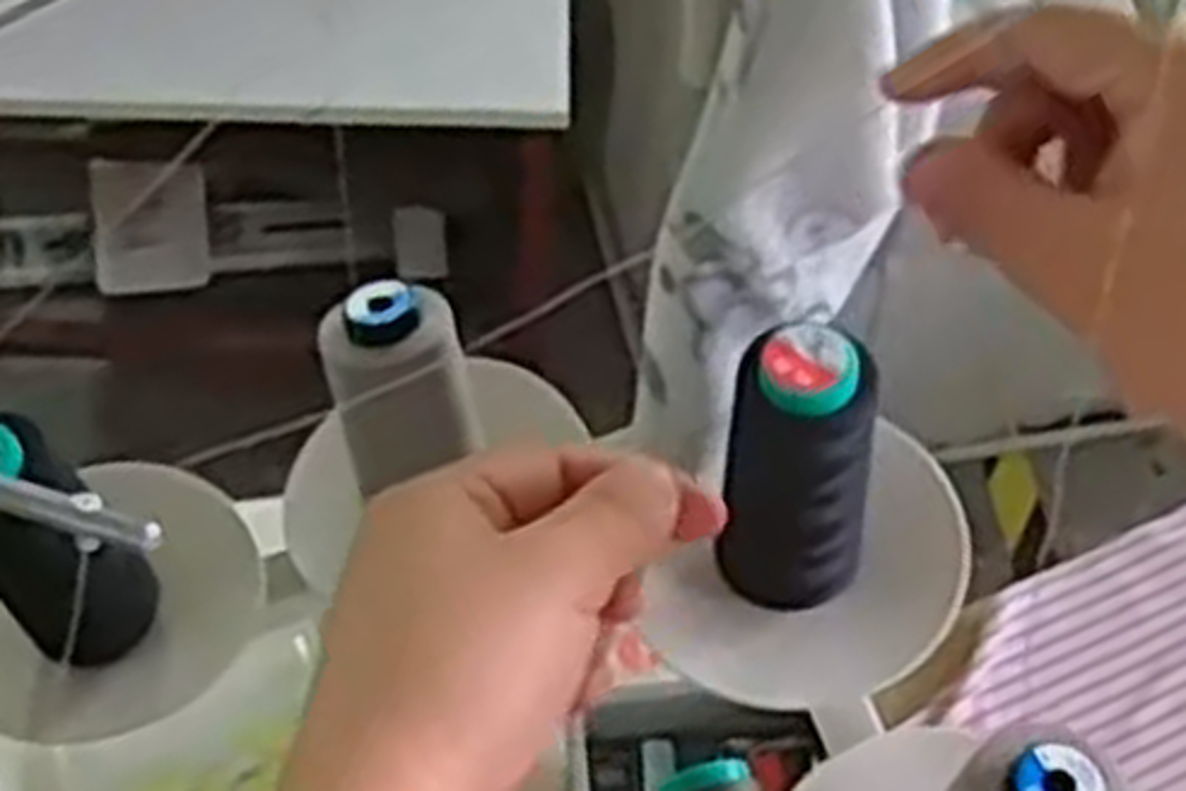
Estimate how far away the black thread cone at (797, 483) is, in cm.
59.3
